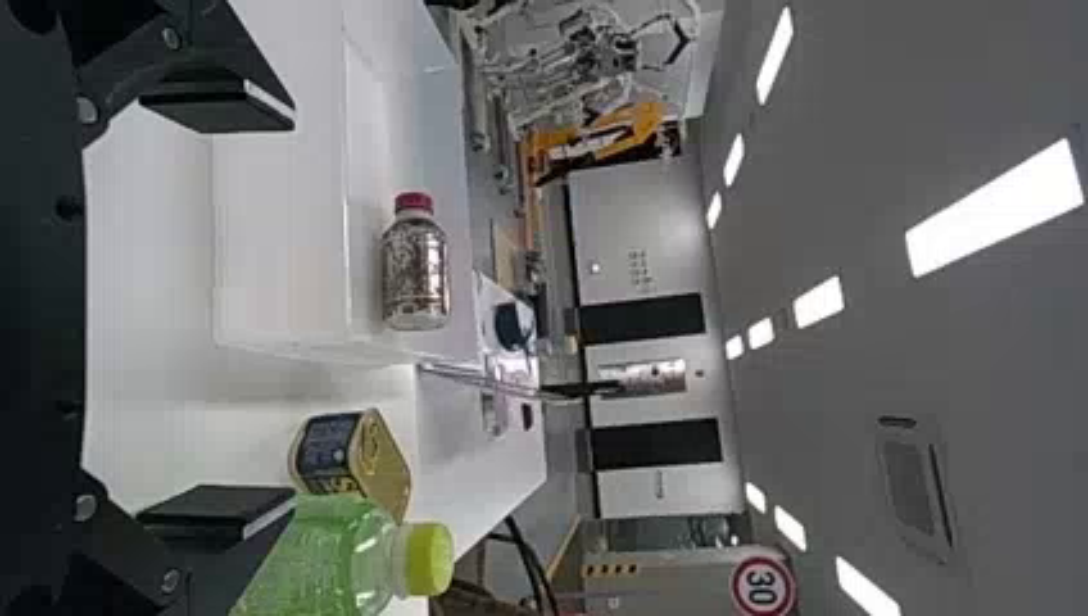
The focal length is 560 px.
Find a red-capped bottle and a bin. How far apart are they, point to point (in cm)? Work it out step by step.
Red-capped bottle: at (419, 268), depth ≈ 50.7 cm
Bin: at (280, 237), depth ≈ 32.4 cm
Offset across the image ≈ 3.8 cm
Depth offset = 50.7 - 32.4 = 18.3 cm
Total distance = √(offset across the image² + depth offset²) = √(3.8² + 18.3²) = 18.7 cm
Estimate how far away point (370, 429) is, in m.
0.39
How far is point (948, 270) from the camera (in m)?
2.82
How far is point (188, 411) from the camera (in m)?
0.30
